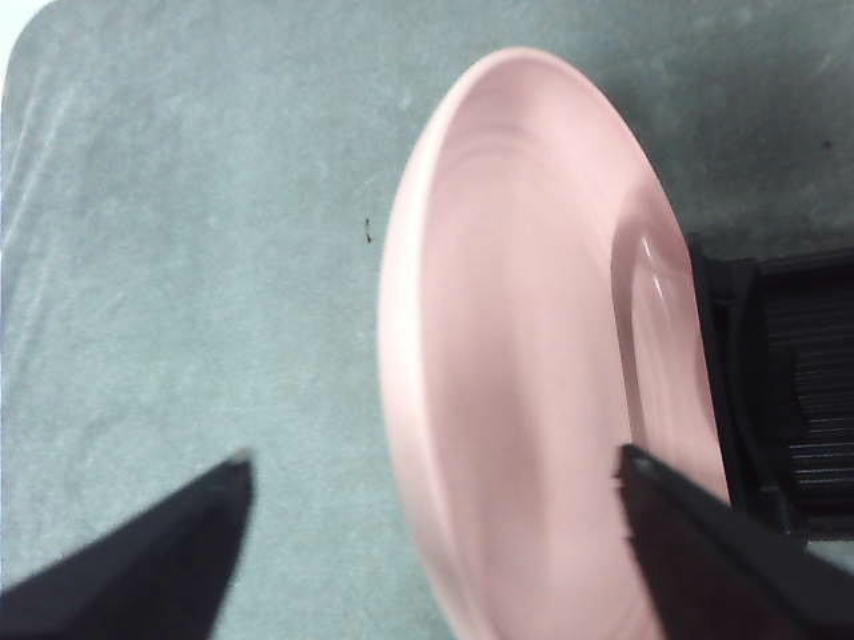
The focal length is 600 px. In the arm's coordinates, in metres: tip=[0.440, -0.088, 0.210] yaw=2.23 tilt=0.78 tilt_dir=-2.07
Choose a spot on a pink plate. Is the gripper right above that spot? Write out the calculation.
Pink plate: pixel (541, 347)
Spot straight below the gripper: (442, 465)
Gap right in the image ≈ 0.008 m
Gap up in the image ≈ 0.046 m
Image right, in the arm's axes = (cos(yaw), sin(yaw)) = (cos(2.23), sin(2.23)) = (-0.612, 0.790)
Image up, in the arm's axes = (-sin(yaw), cos(yaw)) = (-0.790, -0.612)
Move = gap right × image right + gap up × image up = 0.008 × (-0.612, 0.790) + 0.046 × (-0.790, -0.612) = (-0.041, -0.022) m
Target = tip + move = (0.440, -0.088) + (-0.041, -0.022) = (0.399, -0.110) m
Length of the move = √((-0.041)² + (-0.022)²) = 0.047 m
Lined up (within 0.02 m)? 0.047 ≥ 0.02, so no
